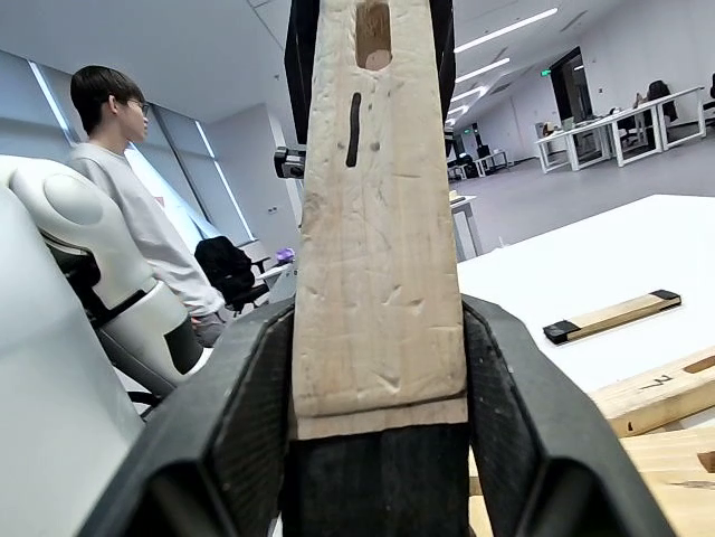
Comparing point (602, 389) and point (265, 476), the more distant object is point (602, 389).
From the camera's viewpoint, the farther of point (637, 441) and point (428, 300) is point (637, 441).
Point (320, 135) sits 4 in from the camera.
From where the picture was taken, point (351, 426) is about 3 in away.
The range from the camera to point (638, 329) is 14 in.
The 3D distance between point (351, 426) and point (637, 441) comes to 10 in.
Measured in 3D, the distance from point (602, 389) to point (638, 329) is 5 in.
